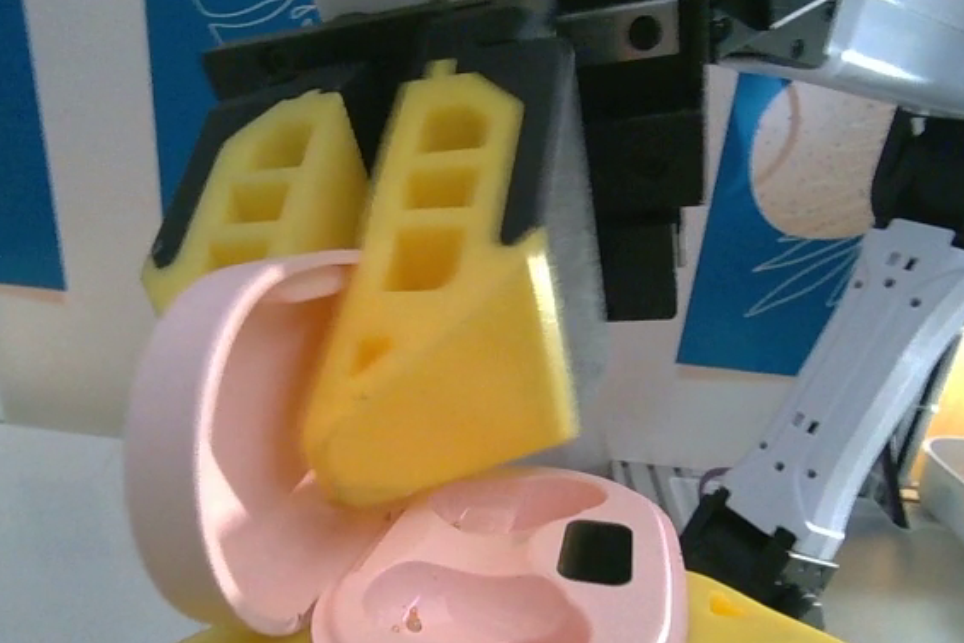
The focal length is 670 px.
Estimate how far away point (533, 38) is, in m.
0.10
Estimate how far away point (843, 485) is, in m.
0.38
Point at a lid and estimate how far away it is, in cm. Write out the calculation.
Pixel: (239, 536)
Endpoints: (229, 267), (275, 633)
Size in pixels = sqrt((275 - 229)^2 + (633 - 267)^2) = 369 px
Actual size ≈ 3.8 cm
Depth = focal length * actual size / size in pixels = 670 * 3.8 / 369 = 6.9 cm
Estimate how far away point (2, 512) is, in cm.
56.8
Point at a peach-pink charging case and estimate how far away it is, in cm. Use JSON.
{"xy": [500, 621], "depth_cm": 6.9}
